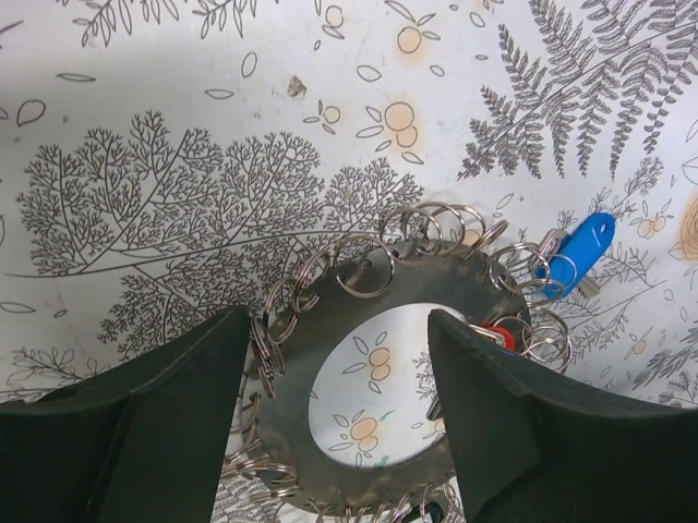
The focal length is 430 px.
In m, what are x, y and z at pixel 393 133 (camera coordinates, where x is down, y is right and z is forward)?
(-0.046, 0.018, 0.149)

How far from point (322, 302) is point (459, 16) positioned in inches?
4.33

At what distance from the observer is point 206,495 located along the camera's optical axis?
10.6cm

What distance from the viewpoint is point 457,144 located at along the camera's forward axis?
0.521ft

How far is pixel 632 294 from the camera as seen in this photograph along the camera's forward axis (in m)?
0.226

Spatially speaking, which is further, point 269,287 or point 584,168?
point 584,168

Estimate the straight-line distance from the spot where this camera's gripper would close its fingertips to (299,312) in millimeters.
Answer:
17

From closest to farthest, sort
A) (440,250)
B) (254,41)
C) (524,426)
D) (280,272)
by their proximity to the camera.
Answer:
(524,426) < (254,41) < (280,272) < (440,250)

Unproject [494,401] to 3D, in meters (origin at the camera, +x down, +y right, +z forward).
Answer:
(0.027, 0.031, 0.085)

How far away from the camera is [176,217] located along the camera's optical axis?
0.133 m

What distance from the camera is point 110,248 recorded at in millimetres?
130

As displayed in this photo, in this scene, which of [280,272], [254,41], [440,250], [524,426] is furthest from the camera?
[440,250]

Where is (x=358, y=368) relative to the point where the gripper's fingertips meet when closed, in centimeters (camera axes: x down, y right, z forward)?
(2.5, 0.9, 2.9)

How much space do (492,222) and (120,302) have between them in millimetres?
143

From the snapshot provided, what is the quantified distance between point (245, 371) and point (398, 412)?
3.01 inches

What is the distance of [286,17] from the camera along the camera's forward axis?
0.125 m

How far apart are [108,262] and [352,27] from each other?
0.105 meters

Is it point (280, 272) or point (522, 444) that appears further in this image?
point (280, 272)

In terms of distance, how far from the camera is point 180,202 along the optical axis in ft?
0.434

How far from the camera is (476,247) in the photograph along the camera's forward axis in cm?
17.8

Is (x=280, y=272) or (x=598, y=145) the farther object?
(x=598, y=145)

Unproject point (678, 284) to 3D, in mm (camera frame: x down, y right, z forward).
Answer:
(11, 190, 238)

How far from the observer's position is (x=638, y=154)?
0.193m

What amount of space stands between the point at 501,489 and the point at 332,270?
0.094 m

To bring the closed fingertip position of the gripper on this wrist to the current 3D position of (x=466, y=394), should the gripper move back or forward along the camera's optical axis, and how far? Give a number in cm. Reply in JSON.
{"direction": "back", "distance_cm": 4.6}

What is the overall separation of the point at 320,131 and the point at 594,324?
18.0cm

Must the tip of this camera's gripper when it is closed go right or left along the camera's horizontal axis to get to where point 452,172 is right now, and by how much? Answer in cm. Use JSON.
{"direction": "right", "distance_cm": 4.4}
